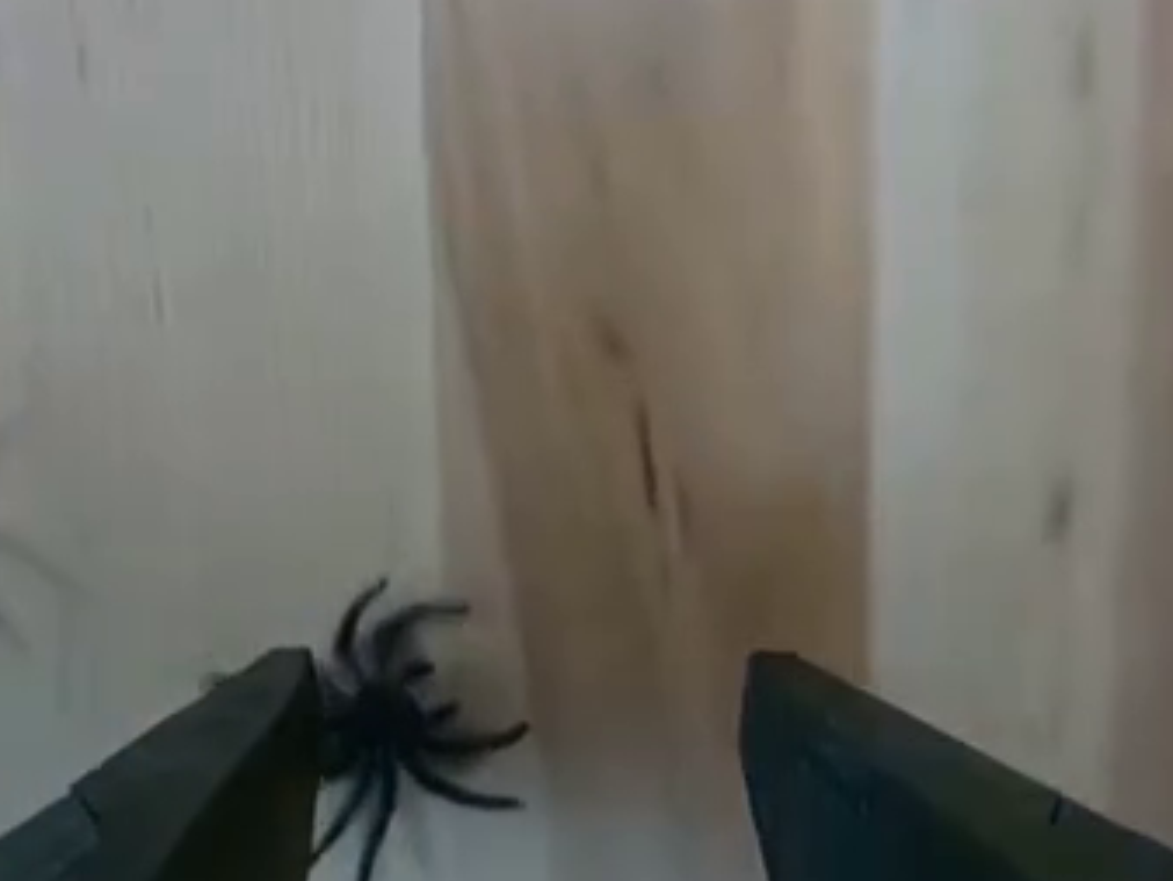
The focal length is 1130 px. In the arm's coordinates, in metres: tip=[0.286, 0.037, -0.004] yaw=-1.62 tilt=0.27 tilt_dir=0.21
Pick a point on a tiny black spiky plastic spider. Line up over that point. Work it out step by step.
Tiny black spiky plastic spider: at (398, 736)
Going straight down, the gripper lands at: (545, 689)
Gap right in the image ≈ -0.015 m
Gap up in the image ≈ -0.006 m
Image right, in the arm's axes = (cos(yaw), sin(yaw)) = (cos(-1.62), sin(-1.62)) = (-0.049, -0.999)
Image up, in the arm's axes = (-sin(yaw), cos(yaw)) = (0.999, -0.049)
Move = gap right × image right + gap up × image up = -0.015 × (-0.049, -0.999) + (-0.006) × (0.999, -0.049) = (-0.005, 0.015) m
Goal = tip + move = (0.286, 0.037) + (-0.005, 0.015) = (0.281, 0.052) m
Distance to move = √((-0.005)² + 0.015²) = 0.016 m
Already lined up (within 0.02 m)? 0.016 < 0.02, so yes
